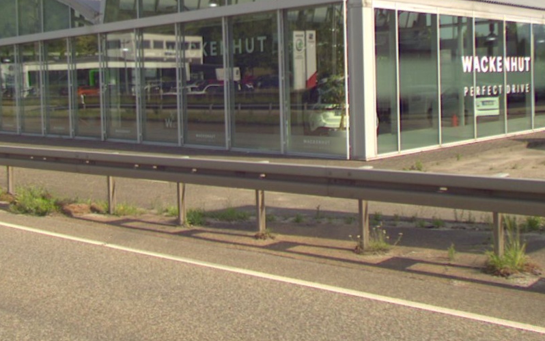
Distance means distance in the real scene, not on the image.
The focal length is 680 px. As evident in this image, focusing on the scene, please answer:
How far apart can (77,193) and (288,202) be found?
370cm

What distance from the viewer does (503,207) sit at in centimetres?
588

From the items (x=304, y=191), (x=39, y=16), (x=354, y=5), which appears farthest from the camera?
(x=39, y=16)

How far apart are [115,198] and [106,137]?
473 inches

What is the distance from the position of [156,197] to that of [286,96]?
22.5 ft

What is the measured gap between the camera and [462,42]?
19729mm

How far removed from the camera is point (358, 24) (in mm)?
15510

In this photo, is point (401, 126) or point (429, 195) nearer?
point (429, 195)

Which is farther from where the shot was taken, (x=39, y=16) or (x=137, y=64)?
(x=39, y=16)

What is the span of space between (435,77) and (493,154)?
237 centimetres

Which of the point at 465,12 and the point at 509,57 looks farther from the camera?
the point at 509,57

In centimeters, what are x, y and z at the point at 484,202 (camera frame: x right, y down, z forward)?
(176, 25, 597)

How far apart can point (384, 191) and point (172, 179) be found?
274 cm

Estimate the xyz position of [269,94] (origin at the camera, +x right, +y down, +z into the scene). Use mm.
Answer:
(-96, -1958, 18059)

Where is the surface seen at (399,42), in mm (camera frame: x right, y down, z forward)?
(3014, -2998, 16519)

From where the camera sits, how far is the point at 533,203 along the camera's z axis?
5759 millimetres

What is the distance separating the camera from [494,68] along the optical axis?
67.2 ft

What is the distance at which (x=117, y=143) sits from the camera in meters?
22.1

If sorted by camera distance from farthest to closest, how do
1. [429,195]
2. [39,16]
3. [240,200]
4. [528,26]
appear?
[39,16] > [528,26] > [240,200] > [429,195]

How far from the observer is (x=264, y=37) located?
1783cm

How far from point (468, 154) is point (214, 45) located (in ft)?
23.9

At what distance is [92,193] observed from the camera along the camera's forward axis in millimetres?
11543

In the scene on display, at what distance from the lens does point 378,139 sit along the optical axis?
16206 millimetres
